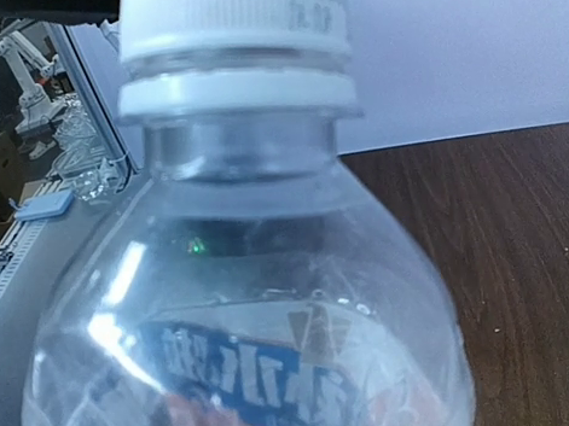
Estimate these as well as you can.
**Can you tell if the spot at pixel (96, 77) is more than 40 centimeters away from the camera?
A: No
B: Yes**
B

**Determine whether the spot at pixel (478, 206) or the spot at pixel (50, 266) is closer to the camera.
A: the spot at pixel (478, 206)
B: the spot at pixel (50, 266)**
A

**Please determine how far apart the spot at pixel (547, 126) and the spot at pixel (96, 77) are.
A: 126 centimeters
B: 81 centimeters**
B

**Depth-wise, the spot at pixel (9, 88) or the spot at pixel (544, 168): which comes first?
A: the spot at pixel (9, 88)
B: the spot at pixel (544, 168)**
B

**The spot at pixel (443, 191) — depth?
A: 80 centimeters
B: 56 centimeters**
B

